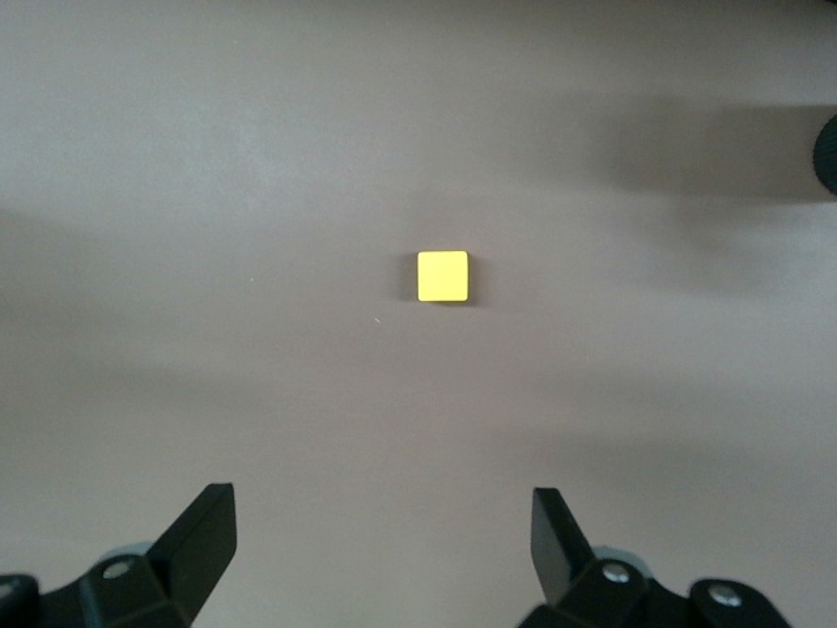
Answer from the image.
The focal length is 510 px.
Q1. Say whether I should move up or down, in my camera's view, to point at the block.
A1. up

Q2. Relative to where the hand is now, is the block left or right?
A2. right

